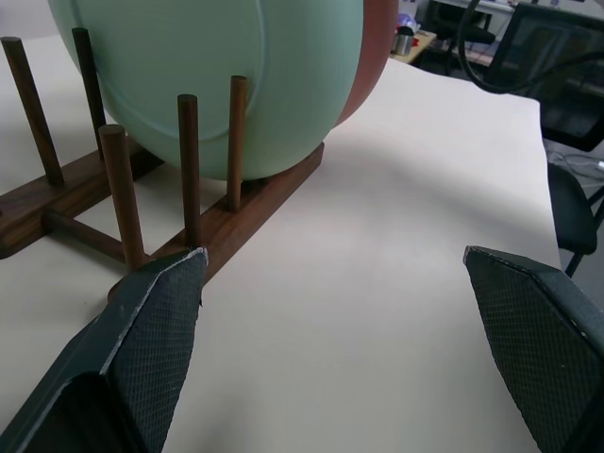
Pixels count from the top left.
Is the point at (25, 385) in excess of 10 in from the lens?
no
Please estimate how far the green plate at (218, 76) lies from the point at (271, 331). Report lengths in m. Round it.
Somewhere around 0.13 m.
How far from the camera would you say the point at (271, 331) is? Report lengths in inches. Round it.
The point at (271, 331) sits about 7 in away.
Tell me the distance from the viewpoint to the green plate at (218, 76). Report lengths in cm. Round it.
I'd say 19 cm.
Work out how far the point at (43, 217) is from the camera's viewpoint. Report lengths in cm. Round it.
The depth is 21 cm.
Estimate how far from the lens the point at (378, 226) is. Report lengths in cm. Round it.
I'd say 27 cm.
